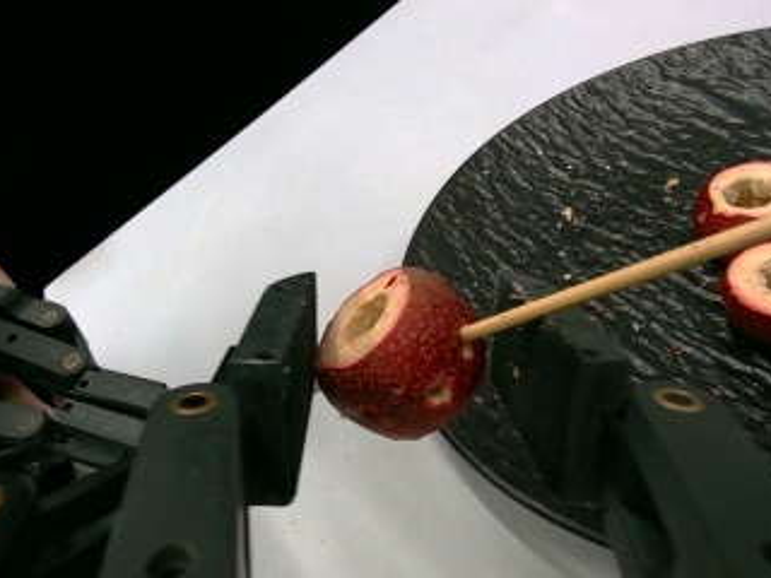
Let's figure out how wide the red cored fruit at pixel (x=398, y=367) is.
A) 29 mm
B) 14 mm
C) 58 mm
A) 29 mm
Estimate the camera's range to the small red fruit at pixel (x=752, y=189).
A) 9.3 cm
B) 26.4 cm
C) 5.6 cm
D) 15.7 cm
D) 15.7 cm
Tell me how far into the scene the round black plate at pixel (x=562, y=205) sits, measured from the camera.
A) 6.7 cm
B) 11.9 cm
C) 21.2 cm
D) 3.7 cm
C) 21.2 cm
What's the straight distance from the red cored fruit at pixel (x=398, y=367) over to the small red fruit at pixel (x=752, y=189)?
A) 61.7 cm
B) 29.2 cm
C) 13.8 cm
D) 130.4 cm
C) 13.8 cm
